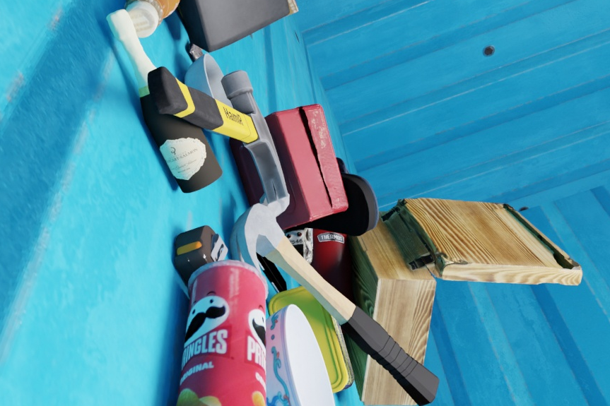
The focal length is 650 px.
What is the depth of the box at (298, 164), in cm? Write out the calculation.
Edge pixels: (273, 112), (309, 222)
Real size parallel to the image plane ≈ 16.1 cm
Size in pixels = √((309 - 273)² + (222 - 112)²) = 116 px
Depth = focal length × real size / size in pixels = 650 × 16.1 / 116 = 90.2 cm
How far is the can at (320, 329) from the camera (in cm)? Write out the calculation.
Edge pixels: (276, 293), (352, 384)
Real size parallel to the image plane ≈ 15.6 cm
Size in pixels = √((352 - 276)² + (384 - 293)²) = 119 px
Depth = focal length × real size / size in pixels = 650 × 15.6 / 119 = 85.2 cm
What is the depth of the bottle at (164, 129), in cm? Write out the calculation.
Edge pixels: (116, 11), (204, 187)
Real size parallel to the image plane ≈ 19.1 cm
Size in pixels = √((204 - 116)² + (187 - 11)²) = 197 px
Depth = focal length × real size / size in pixels = 650 × 19.1 / 197 = 63.0 cm
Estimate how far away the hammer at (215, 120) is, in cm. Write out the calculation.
Edge pixels: (147, 76), (289, 197)
Real size parallel to the image plane ≈ 19.3 cm
Size in pixels = √((289 - 147)² + (197 - 76)²) = 187 px
Depth = focal length × real size / size in pixels = 650 × 19.3 / 187 = 67.1 cm
